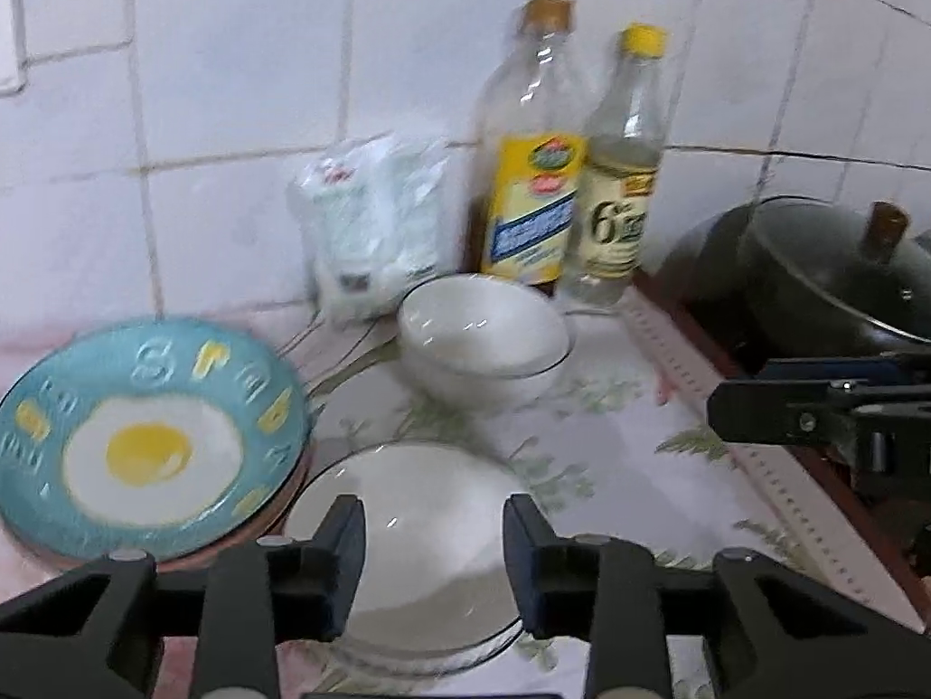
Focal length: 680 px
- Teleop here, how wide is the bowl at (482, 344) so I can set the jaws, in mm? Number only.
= 118
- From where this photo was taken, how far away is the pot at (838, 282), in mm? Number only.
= 472
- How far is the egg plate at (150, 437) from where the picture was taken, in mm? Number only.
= 391
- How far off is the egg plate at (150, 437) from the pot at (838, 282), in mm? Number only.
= 519
